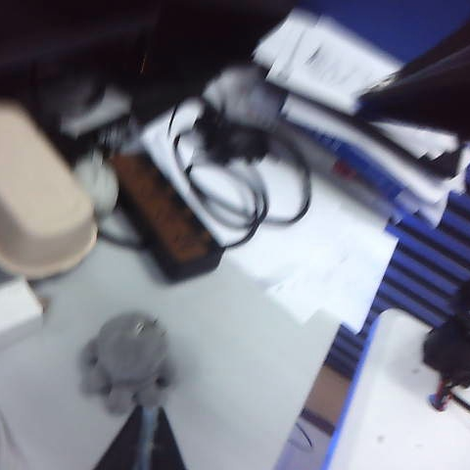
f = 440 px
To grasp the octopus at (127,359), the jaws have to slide left.
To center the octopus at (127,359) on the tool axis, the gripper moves 5 cm to the left and 19 cm down.
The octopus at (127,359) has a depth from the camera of 38 cm.
